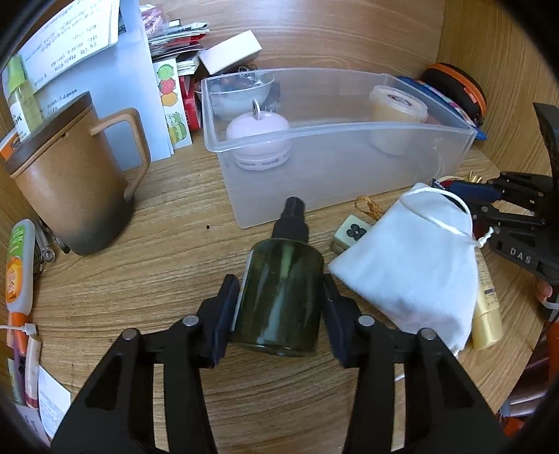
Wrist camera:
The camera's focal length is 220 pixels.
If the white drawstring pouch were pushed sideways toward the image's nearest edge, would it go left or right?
right
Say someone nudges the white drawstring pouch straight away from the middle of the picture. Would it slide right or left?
right
